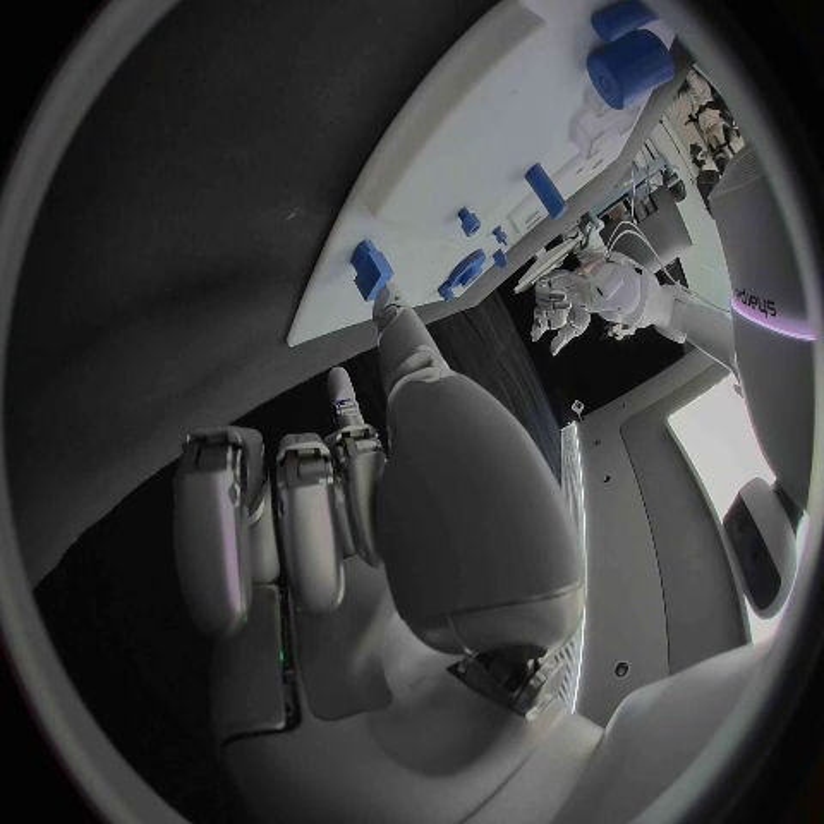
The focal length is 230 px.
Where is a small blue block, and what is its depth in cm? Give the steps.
Location: (373, 270)
Endpoints: (355, 281), (383, 256)
Apparent size = √((383 − 355)² + (281 − 256)²) = 38 px
True size ≈ 2.2 cm
Distance = focal length × true size / apparent size = 230 × 2.2 / 38 = 13.3 cm
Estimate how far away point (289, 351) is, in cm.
19.2
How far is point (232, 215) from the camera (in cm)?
6.4
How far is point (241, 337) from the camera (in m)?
0.13
